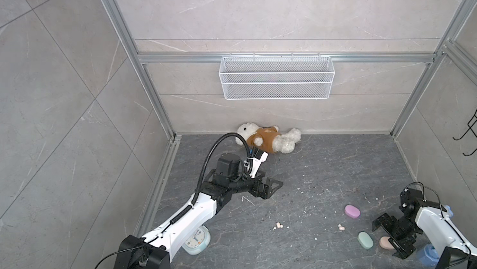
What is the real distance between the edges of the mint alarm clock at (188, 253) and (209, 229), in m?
0.102
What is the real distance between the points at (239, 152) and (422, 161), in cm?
86.2
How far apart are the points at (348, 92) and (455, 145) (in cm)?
46.7
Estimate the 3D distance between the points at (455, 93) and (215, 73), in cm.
89.8
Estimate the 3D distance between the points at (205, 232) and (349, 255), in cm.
53.1
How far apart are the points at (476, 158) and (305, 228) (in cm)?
63.7
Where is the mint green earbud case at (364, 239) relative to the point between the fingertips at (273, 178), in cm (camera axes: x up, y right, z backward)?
-22.7, 33.6, -4.7
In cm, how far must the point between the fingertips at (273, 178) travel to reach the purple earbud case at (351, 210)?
36.2
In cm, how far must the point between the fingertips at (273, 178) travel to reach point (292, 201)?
22.0
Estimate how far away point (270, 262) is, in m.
0.831
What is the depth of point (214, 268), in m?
0.815
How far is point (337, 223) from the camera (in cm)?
92.1
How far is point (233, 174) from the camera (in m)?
0.666
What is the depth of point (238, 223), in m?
0.919
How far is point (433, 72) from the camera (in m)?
0.975
